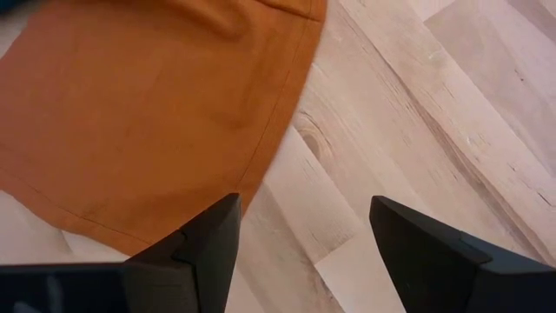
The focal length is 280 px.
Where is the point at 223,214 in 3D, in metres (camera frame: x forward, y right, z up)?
(0.085, -0.016, -0.017)

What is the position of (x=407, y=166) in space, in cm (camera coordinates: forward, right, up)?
(21.2, 9.9, -0.6)

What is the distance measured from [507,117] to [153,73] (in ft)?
0.919

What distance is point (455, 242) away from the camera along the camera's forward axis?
0.069m

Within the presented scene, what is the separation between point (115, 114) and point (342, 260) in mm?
202

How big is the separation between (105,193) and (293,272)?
0.480 feet

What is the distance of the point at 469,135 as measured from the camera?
0.216m

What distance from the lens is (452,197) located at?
20.8cm

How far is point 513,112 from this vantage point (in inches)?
8.64

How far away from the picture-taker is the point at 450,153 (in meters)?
0.214

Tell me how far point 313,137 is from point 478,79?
14.2 cm

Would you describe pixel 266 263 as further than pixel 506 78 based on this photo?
No

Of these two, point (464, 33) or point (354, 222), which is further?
point (464, 33)

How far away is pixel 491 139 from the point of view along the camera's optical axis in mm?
216

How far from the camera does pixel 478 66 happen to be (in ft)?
0.740

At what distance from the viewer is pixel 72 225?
19.5 centimetres

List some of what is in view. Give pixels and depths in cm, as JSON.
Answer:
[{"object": "table", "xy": [417, 103], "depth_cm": 22.0}]
